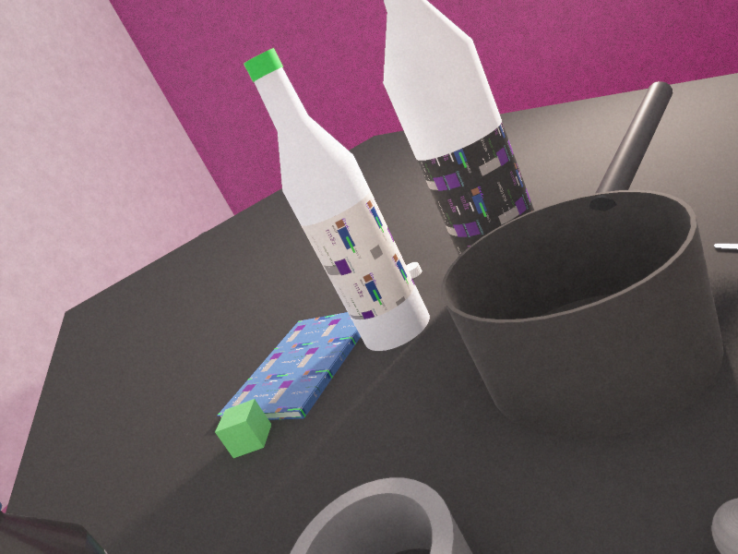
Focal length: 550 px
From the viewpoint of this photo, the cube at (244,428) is 49.9 cm away.
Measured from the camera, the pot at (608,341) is 31.2 cm away.
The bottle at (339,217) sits 50.7 cm from the camera.
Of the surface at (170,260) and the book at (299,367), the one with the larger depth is the surface at (170,260).
